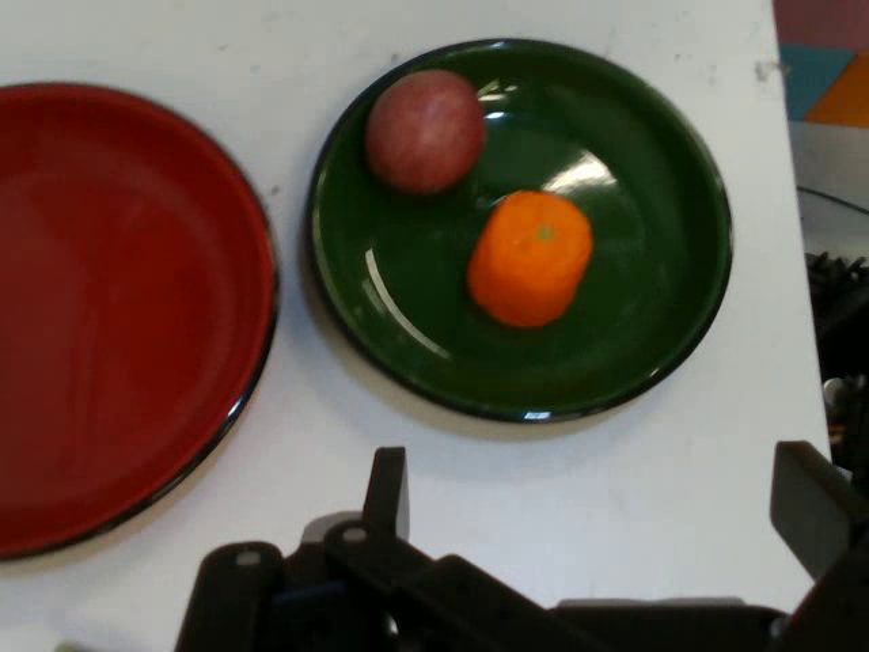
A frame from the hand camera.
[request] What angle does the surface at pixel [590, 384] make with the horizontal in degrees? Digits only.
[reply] 44
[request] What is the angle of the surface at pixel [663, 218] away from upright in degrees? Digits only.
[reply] 64
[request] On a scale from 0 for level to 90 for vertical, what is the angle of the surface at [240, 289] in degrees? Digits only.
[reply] 45
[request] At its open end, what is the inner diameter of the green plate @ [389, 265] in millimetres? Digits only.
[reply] 216
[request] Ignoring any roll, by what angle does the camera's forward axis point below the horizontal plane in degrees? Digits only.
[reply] 68
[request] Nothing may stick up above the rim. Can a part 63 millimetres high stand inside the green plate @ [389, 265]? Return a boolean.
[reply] False
